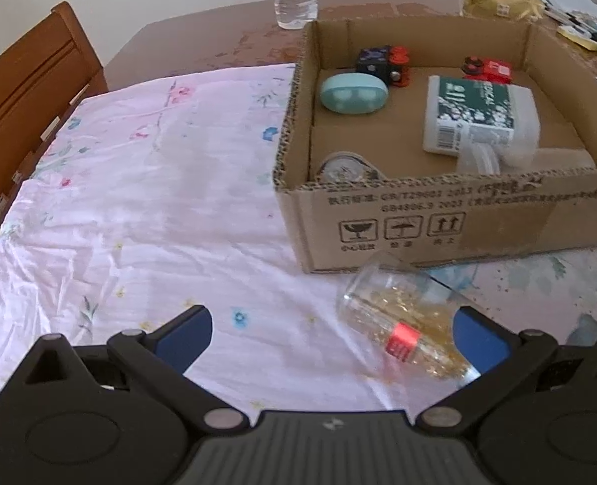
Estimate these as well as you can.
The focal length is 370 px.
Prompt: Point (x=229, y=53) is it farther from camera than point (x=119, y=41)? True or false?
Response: false

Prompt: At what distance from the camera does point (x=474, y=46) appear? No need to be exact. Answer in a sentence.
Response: In this image, the depth of point (x=474, y=46) is roughly 320 mm.

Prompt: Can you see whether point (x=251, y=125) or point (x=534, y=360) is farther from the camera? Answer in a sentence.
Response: Given point (x=251, y=125) and point (x=534, y=360), the farther one from the lens is point (x=251, y=125).

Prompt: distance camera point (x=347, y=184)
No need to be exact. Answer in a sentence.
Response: From where the picture was taken, point (x=347, y=184) is about 170 mm away.

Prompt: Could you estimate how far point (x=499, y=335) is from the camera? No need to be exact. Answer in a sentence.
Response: The camera's distance to point (x=499, y=335) comes out to 97 mm.

